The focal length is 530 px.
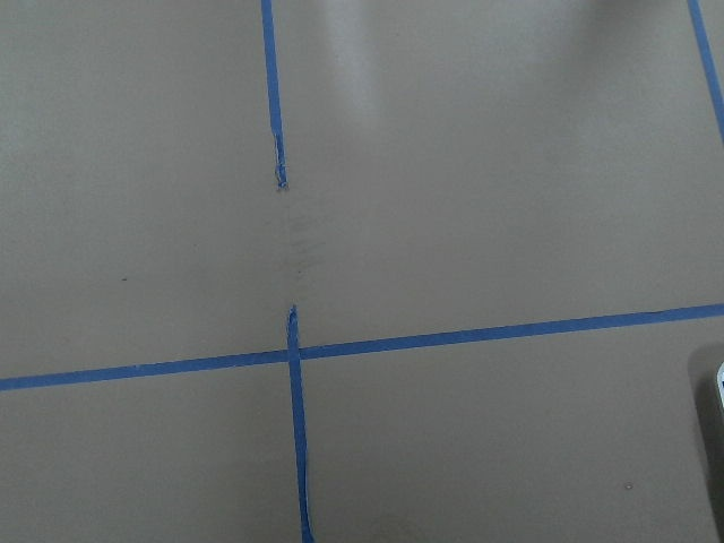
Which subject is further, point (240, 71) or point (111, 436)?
point (240, 71)

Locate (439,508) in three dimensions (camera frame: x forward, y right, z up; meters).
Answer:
(0.415, 0.061, -0.185)

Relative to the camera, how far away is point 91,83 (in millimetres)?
492

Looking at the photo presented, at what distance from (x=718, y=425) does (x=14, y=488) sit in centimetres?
57.4

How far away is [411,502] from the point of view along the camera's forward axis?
417 mm

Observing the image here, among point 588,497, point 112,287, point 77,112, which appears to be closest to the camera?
point 588,497

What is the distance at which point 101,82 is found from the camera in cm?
49.2

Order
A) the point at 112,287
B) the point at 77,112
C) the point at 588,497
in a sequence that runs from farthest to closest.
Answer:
the point at 77,112
the point at 112,287
the point at 588,497

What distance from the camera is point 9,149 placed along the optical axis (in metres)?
0.483

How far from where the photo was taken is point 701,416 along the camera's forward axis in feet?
1.376

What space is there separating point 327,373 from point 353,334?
0.128 ft

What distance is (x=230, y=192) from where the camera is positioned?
1.534ft

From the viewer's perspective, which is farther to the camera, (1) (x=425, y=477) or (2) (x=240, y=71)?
(2) (x=240, y=71)

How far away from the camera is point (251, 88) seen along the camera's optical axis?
48.5 centimetres

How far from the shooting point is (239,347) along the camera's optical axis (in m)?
0.443

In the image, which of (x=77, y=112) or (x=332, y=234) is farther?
(x=77, y=112)

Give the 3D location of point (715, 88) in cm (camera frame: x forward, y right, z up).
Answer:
(46.9, 31.7, 16.7)

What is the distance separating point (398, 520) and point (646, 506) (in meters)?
0.194

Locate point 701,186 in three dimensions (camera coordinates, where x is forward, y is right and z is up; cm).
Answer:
(45.3, 29.3, 7.7)

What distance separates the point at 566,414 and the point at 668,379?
0.088m

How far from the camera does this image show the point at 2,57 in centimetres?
50.0

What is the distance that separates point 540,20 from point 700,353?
0.325m

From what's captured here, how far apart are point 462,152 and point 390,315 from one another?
0.519 ft
